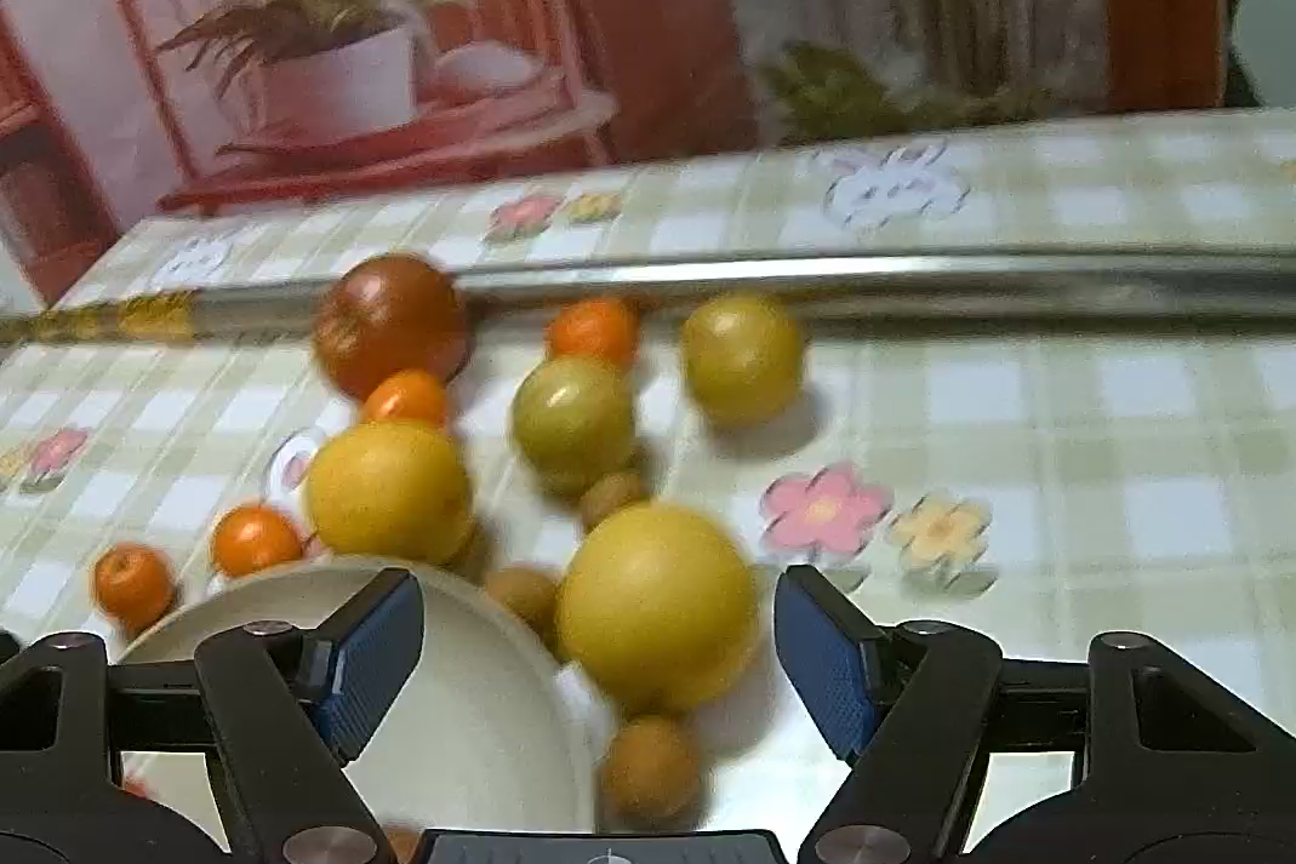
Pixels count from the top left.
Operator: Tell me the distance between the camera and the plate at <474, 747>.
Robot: 245 millimeters
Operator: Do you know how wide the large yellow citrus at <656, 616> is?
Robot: 56 millimeters
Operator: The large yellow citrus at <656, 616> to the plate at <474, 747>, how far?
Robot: 72 millimeters
